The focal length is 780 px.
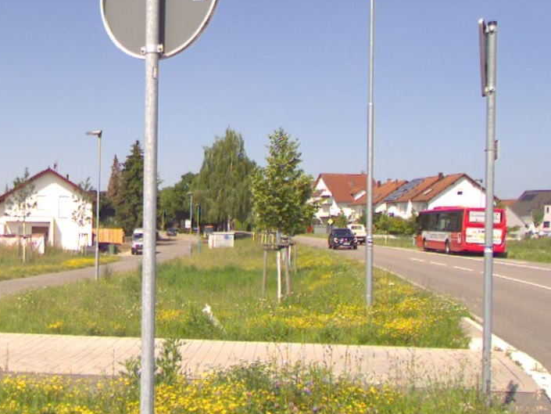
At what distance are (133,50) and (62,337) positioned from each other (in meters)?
8.49

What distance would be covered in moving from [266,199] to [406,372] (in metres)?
11.3

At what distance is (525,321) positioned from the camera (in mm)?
16285

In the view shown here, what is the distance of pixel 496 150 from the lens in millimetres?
6637

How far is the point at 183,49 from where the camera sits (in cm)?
357

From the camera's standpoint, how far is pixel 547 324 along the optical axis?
617 inches

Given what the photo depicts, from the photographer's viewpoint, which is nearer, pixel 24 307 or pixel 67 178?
pixel 24 307

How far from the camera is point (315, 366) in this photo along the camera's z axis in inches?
379

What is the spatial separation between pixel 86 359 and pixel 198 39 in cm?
698

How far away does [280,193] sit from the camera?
20.8m

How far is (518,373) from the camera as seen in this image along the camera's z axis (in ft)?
31.4

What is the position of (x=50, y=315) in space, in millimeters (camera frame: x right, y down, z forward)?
(-4158, 1964, 14038)

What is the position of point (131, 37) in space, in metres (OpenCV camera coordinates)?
(-0.67, -0.77, 3.63)

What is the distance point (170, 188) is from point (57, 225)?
76532mm

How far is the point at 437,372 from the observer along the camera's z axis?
9.53 metres

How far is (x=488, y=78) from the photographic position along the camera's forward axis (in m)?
6.53

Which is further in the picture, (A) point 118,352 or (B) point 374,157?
(B) point 374,157

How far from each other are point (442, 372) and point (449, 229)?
47.3 metres

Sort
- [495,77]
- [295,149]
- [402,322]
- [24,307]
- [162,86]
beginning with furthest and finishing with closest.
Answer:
[295,149] > [24,307] > [402,322] > [495,77] > [162,86]

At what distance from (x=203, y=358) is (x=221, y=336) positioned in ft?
6.61

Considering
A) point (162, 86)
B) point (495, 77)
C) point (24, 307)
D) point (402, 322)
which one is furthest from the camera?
point (24, 307)

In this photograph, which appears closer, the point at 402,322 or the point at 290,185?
the point at 402,322

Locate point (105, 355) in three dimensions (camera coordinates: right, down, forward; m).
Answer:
(-2.20, 1.88, 10.02)
